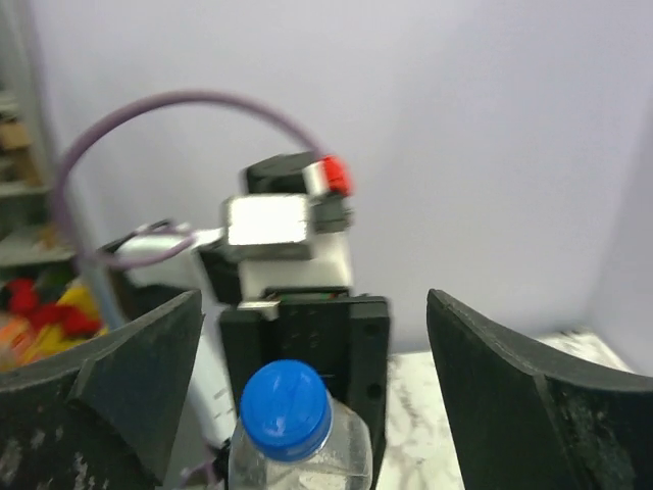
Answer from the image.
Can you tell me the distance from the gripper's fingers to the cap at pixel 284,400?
3.7 cm
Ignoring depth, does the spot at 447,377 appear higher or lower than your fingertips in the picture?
lower
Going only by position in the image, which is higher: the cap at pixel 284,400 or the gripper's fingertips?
the gripper's fingertips
